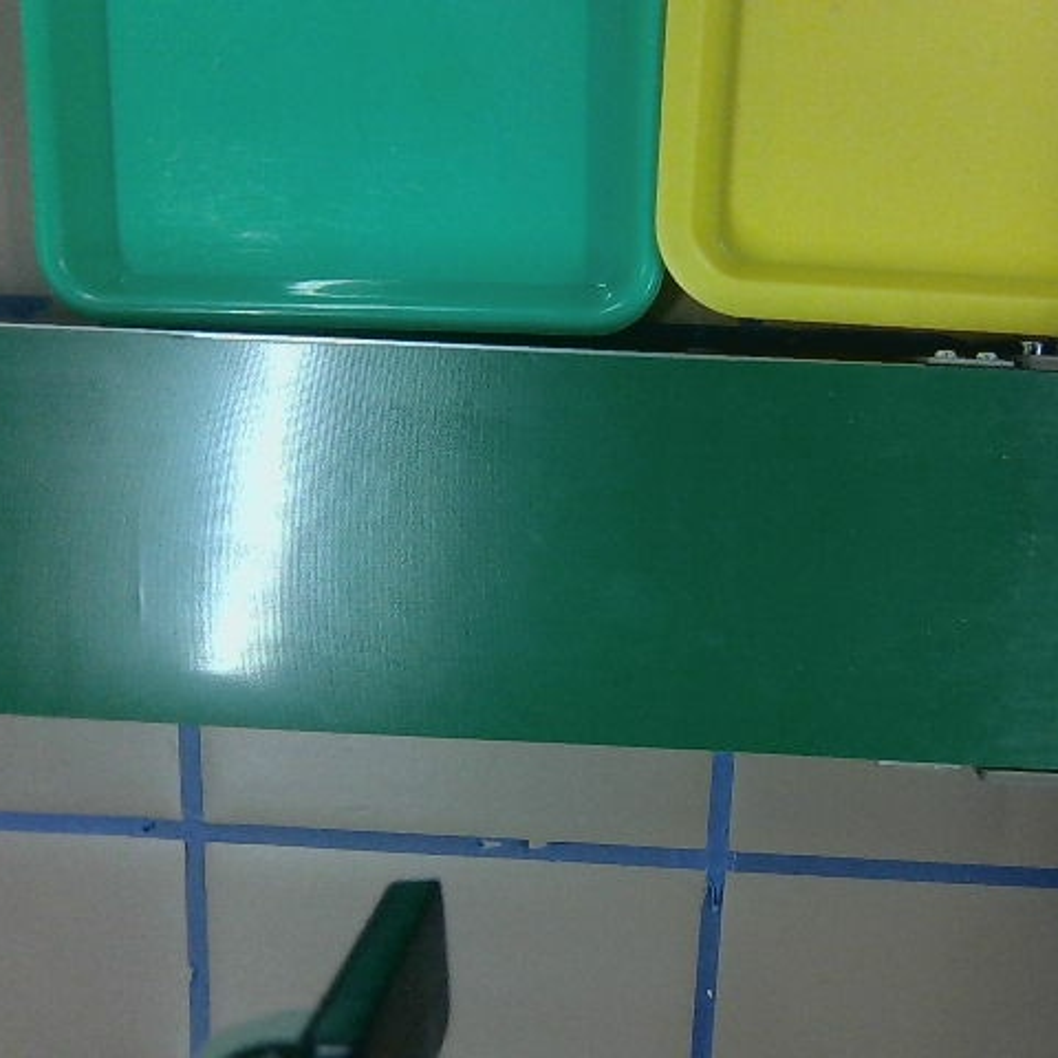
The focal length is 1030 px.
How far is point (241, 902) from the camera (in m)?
0.49
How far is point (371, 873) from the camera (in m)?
0.49
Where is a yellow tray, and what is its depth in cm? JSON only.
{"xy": [1026, 166], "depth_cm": 41.8}
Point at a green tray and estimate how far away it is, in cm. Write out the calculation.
Pixel: (285, 164)
Opposite edges: (34, 166), (653, 166)
Apparent size = 653 − 34 = 619 px
Actual size ≈ 24.6 cm
Depth = focal length × actual size / apparent size = 1030 × 24.6 / 619 = 40.9 cm
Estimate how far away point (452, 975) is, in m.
0.49
